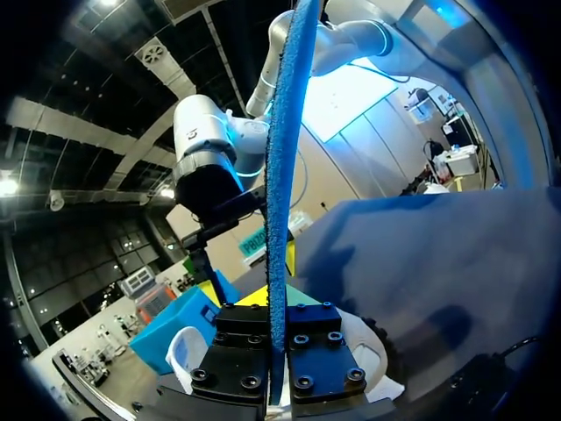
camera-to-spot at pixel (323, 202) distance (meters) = 2.12
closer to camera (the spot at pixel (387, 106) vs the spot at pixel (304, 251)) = spot at pixel (304, 251)
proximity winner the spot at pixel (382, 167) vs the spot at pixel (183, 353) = spot at pixel (183, 353)
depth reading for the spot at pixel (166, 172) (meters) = 7.04
